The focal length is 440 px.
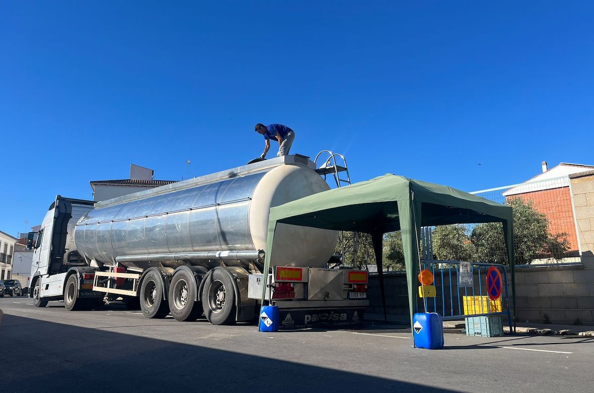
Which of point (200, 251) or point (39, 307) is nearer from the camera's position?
point (200, 251)

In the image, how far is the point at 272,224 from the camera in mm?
8672

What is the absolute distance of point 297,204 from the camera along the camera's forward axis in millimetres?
8273

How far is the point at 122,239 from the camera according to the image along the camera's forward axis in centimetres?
1317

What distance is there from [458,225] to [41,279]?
15.4m

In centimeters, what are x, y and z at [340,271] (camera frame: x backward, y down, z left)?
(-947, 162, -94)

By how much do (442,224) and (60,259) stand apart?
548 inches

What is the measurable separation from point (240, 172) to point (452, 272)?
594 centimetres

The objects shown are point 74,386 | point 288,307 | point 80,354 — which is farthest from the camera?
point 288,307

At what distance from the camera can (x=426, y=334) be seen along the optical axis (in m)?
6.29

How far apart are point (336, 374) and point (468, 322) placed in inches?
183

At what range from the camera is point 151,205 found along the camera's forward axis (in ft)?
41.3

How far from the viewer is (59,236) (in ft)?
54.2

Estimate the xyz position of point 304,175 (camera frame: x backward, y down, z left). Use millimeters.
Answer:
(-10039, -479, -165)

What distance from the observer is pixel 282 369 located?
4867 mm

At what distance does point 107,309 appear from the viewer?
15539mm

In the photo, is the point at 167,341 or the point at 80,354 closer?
the point at 80,354

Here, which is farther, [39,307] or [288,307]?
[39,307]

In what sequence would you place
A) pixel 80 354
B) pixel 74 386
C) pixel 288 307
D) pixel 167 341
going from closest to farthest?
pixel 74 386 < pixel 80 354 < pixel 167 341 < pixel 288 307

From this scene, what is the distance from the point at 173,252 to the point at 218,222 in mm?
2152

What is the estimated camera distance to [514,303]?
28.3ft

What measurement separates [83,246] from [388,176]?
12013 millimetres

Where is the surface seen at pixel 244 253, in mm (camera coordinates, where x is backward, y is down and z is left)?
(-9469, 1248, 1135)
